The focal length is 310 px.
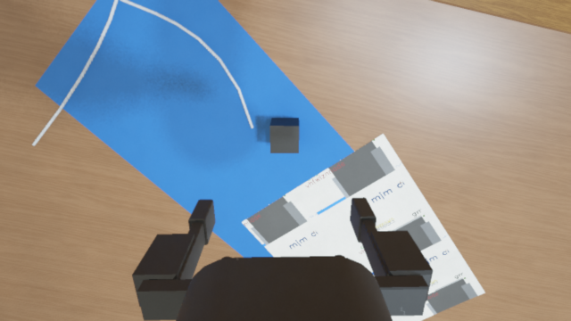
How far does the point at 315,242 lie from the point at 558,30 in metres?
0.350

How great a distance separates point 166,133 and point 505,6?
1.080 metres

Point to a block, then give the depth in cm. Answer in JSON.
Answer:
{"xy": [285, 135], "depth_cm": 32.6}

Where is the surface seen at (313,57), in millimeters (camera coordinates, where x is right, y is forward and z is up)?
(29, 324, 107)

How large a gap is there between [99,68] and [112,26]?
0.157 feet

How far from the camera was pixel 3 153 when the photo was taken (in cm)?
37.9

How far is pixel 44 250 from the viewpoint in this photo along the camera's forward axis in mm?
438

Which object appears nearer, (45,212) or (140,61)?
(140,61)

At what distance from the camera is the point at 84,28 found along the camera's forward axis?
1.045ft

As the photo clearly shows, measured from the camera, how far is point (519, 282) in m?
0.439

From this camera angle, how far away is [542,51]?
31.5 centimetres

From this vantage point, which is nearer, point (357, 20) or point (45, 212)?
point (357, 20)

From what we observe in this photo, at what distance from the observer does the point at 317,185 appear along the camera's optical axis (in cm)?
38.4

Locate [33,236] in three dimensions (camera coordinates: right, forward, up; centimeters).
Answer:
(-34.8, 42.9, -10.5)

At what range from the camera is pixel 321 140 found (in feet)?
1.182

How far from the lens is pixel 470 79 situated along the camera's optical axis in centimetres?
32.9

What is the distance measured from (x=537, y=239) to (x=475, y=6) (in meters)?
0.818

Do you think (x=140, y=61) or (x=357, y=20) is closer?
(x=357, y=20)
